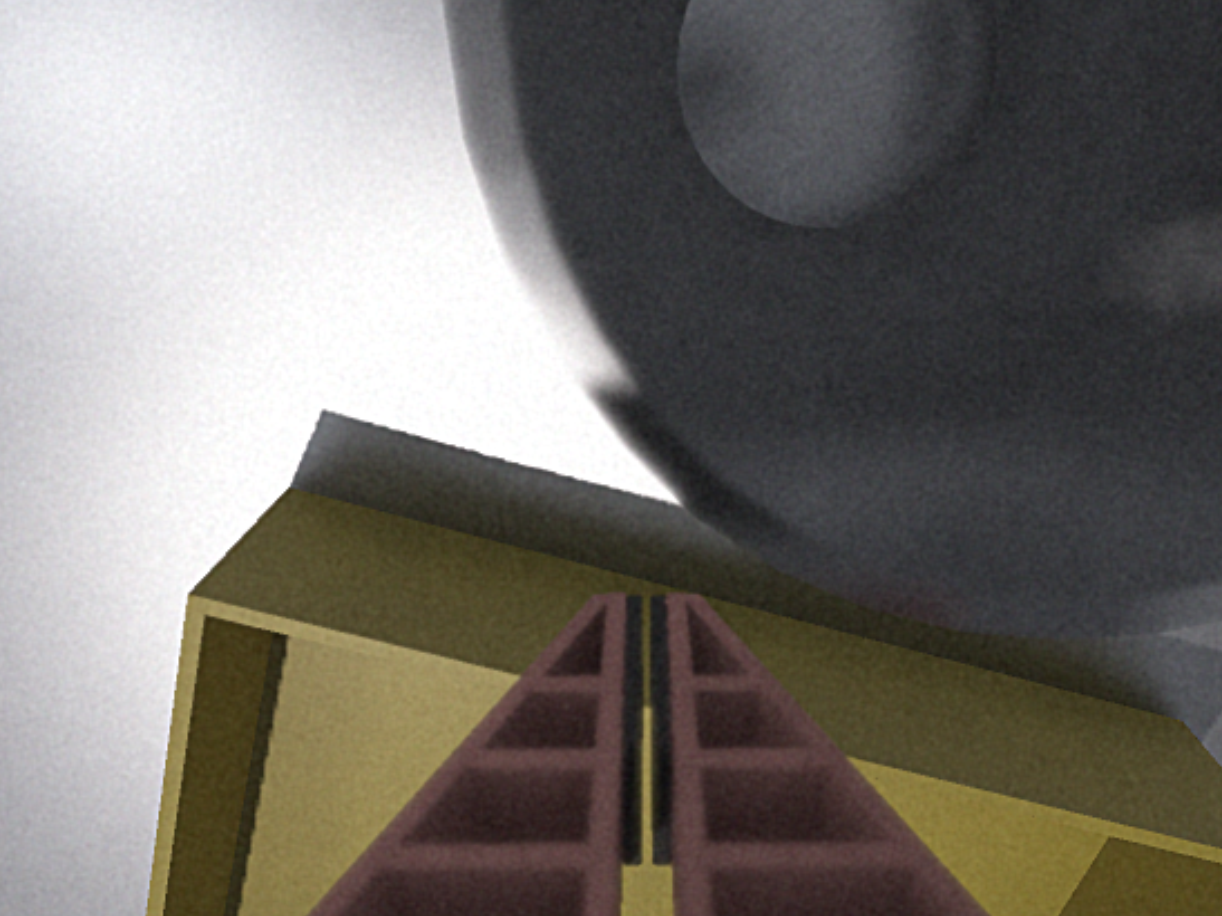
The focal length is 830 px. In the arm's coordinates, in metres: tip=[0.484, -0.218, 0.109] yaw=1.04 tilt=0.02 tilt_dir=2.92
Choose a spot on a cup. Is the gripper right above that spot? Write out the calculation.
Cup: pixel (946, 213)
Spot straight below the gripper: (648, 438)
Offset right in the picture ~ 0.044 m
Offset up in the picture ~ 0.041 m
Picture right, in the arm's axes = (cos(yaw), sin(yaw)) = (cos(1.04), sin(1.04)) = (0.506, 0.862)
Picture up, in the arm's axes = (-sin(yaw), cos(yaw)) = (-0.862, 0.506)
Move = offset right * picture right + offset up * picture up = 0.044 * (0.506, 0.862) + 0.041 * (-0.862, 0.506) = (-0.013, 0.059) m
Target = tip + move = (0.484, -0.218) + (-0.013, 0.059) = (0.471, -0.159) m
Distance to move = sqrt((-0.013)**2 + 0.059**2) = 0.060 m
Lined up (within 0.02 m)? 0.060 >= 0.02, so no
